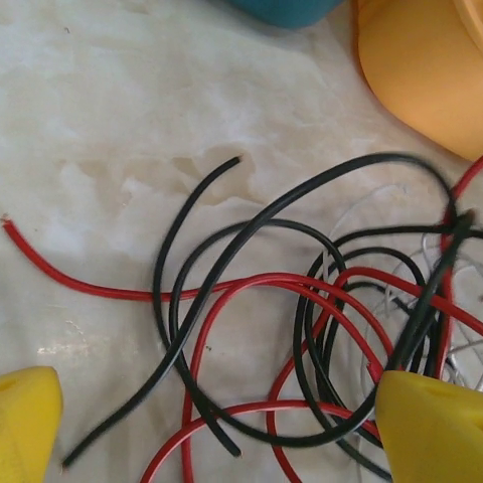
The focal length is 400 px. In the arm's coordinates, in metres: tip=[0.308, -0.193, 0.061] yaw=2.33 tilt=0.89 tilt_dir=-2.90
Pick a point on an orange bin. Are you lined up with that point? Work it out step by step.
Orange bin: pixel (454, 65)
Going straight down, the gripper lands at: (151, 381)
Offset right in the image ≈ 0.124 m
Offset up in the image ≈ 0.140 m
Image right, in the arm's axes = (cos(yaw), sin(yaw)) = (cos(2.33), sin(2.33)) = (-0.688, 0.725)
Image up, in the arm's axes = (-sin(yaw), cos(yaw)) = (-0.725, -0.688)
Move = offset right × image right + offset up × image up = 0.124 × (-0.688, 0.725) + 0.140 × (-0.725, -0.688) = (-0.187, -0.006) m
New position = tip + move = (0.308, -0.193) + (-0.187, -0.006) = (0.121, -0.199) m
Distance to move = √((-0.187)² + (-0.006)²) = 0.187 m
Lined up (within 0.02 m)? 0.187 ≥ 0.02, so no
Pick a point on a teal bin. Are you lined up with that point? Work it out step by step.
Teal bin: pixel (290, 19)
Going straight down, the gripper lands at: (151, 381)
Offset right in the image ≈ 0.054 m
Offset up in the image ≈ 0.162 m
Image right, in the arm's axes = (cos(yaw), sin(yaw)) = (cos(2.33), sin(2.33)) = (-0.688, 0.725)
Image up, in the arm's axes = (-sin(yaw), cos(yaw)) = (-0.725, -0.688)
Move = offset right × image right + offset up × image up = 0.054 × (-0.688, 0.725) + 0.162 × (-0.725, -0.688) = (-0.155, -0.072) m
New position = tip + move = (0.308, -0.193) + (-0.155, -0.072) = (0.153, -0.265) m
Distance to move = √((-0.155)² + (-0.072)²) = 0.171 m
Lined up (within 0.02 m)? 0.171 ≥ 0.02, so no
